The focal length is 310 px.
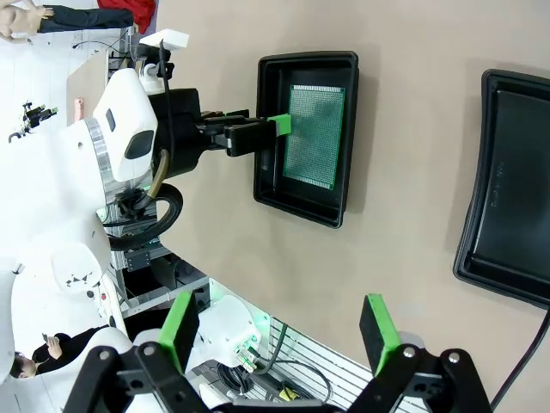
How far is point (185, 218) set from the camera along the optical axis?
611 mm

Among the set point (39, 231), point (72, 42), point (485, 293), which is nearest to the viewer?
point (39, 231)

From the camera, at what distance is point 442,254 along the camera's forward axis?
284 millimetres

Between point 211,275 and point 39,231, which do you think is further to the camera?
point 211,275

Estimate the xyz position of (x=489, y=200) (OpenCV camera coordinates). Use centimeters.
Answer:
(20.1, -1.3, 23.9)

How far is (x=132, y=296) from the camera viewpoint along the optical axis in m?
2.494

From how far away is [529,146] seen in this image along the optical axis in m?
0.200

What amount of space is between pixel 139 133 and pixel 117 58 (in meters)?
3.175

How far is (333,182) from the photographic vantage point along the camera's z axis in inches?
13.98

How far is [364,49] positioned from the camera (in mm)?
291

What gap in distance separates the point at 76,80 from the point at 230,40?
72.31 inches

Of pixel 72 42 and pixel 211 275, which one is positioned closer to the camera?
pixel 211 275

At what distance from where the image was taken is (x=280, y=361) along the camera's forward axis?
2.260 ft

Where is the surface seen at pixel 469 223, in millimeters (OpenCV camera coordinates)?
(170, 7, 232)

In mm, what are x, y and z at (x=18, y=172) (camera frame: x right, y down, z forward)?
(-200, -33, 177)

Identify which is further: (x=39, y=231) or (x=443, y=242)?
(x=443, y=242)

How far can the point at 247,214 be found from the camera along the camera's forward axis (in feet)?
1.558

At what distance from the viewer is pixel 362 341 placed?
37.6 cm

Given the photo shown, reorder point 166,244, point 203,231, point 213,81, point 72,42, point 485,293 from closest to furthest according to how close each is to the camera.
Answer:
point 485,293
point 213,81
point 203,231
point 166,244
point 72,42

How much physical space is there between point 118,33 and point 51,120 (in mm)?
1139

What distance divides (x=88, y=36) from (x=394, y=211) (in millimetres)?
3338

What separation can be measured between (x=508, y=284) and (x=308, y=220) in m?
0.254

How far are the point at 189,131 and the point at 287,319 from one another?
32.7cm
